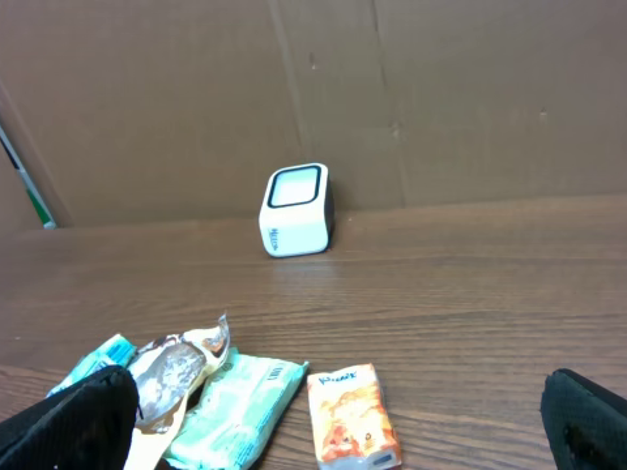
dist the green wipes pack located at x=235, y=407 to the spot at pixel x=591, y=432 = 28.1cm
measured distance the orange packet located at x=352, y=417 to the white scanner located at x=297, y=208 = 31.8cm
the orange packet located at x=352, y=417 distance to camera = 27.7cm
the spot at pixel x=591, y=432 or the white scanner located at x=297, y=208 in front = the spot at pixel x=591, y=432
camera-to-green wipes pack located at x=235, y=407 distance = 31.6cm
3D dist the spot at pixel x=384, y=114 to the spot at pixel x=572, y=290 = 33.6cm
